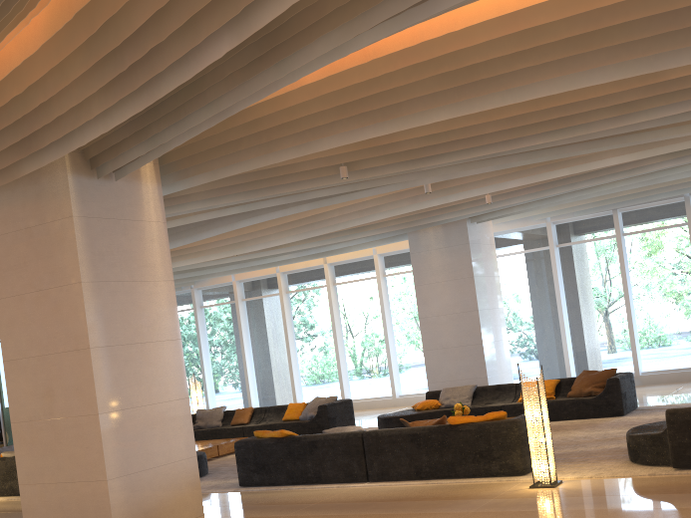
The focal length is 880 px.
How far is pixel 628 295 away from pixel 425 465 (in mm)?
9205

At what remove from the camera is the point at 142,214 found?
30.4 feet

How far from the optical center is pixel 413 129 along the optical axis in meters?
9.86

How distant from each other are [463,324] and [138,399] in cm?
871

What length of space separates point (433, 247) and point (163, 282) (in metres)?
8.19

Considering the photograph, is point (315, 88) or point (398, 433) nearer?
point (315, 88)

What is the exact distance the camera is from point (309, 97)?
8.15 meters

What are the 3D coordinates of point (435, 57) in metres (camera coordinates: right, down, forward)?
(0.74, -1.65, 7.37)

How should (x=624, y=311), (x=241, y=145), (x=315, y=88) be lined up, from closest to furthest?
(x=315, y=88) → (x=241, y=145) → (x=624, y=311)

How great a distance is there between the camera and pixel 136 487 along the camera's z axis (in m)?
8.53

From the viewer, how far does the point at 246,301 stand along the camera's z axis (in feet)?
73.4

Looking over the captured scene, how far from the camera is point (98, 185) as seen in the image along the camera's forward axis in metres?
8.82

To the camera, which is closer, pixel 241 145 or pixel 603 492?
pixel 603 492

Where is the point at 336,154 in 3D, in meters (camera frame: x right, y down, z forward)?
(-0.10, -1.20, 10.35)

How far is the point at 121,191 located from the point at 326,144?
213 centimetres

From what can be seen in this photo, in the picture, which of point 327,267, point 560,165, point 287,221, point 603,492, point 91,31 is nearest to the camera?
point 91,31

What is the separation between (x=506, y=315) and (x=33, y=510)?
12.0m

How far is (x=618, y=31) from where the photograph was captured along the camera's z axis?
7039 millimetres

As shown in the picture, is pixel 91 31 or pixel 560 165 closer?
pixel 91 31

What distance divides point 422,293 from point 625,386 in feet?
16.4

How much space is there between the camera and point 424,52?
24.4ft

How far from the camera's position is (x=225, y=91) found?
677 cm

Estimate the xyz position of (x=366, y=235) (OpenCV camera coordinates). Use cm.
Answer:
(39, -43, 1643)
